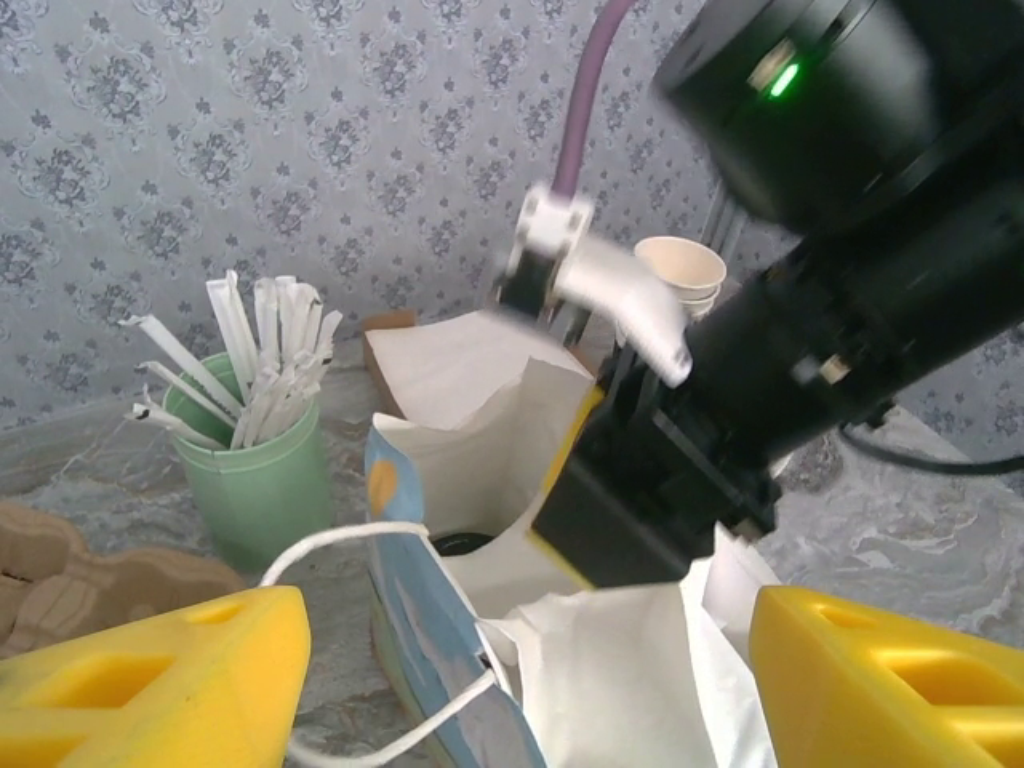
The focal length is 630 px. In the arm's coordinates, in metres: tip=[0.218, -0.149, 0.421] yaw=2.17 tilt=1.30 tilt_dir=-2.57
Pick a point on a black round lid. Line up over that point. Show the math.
Black round lid: at (461, 544)
Where the gripper would land: below the picture
Gap right in the picture: about -0.014 m
Gap up in the picture: about 0.202 m
Picture right, in the arm's axes = (cos(yaw), sin(yaw)) = (cos(2.17), sin(2.17)) = (-0.564, 0.826)
Picture up, in the arm's axes = (-sin(yaw), cos(yaw)) = (-0.826, -0.564)
Move = gap right * picture right + gap up * picture up = -0.014 * (-0.564, 0.826) + 0.202 * (-0.826, -0.564) = (-0.159, -0.125) m
New position = tip + move = (0.218, -0.149) + (-0.159, -0.125) = (0.059, -0.274) m
Length of the move = sqrt((-0.159)^2 + (-0.125)^2) = 0.202 m
Lined up to begin with (within 0.02 m)? 0.202 >= 0.02, so no
